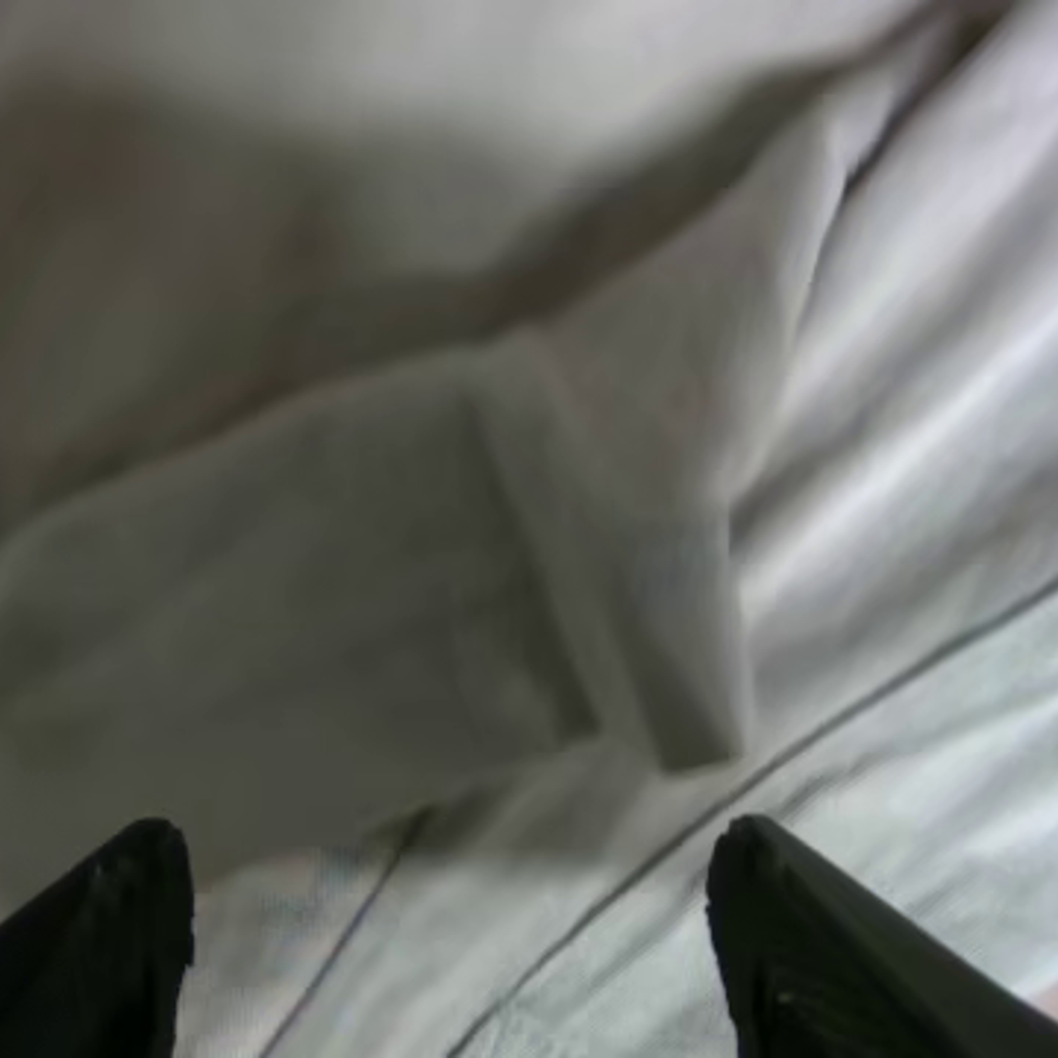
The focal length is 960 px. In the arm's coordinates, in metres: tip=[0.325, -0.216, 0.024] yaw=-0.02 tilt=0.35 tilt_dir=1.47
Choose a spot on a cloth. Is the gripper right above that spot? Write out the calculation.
Cloth: at (274, 421)
Spot straight below the gripper: (439, 769)
Offset right in the image ≈ -0.020 m
Offset up in the image ≈ 0.044 m
Image right, in the arm's axes = (cos(yaw), sin(yaw)) = (cos(-0.02), sin(-0.02)) = (1.000, -0.020)
Image up, in the arm's axes = (-sin(yaw), cos(yaw)) = (0.020, 1.000)
Move = offset right × image right + offset up × image up = -0.020 × (1.000, -0.020) + 0.044 × (0.020, 1.000) = (-0.019, 0.044) m
Goal = tip + move = (0.325, -0.216) + (-0.019, 0.044) = (0.306, -0.172) m
Distance to move = √((-0.019)² + 0.044²) = 0.048 m
Lined up (within 0.02 m)? 0.048 ≥ 0.02, so no
